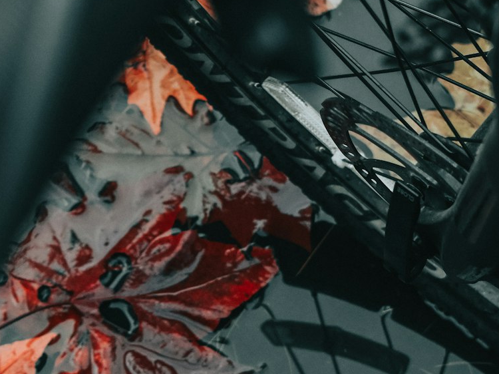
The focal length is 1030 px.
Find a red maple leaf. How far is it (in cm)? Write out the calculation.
Location: (134, 294)
Edges: (9, 268), (231, 313)
Size in pixels = sqrt((231 - 9)^2 + (313 - 268)^2) = 227 px
True size: about 13.5 cm
Depth = focal length * true size / size in pixels = 1030 * 13.5 / 227 = 61.3 cm
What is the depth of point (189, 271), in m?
0.616
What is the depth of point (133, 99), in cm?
66.2
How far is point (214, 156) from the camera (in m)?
0.656
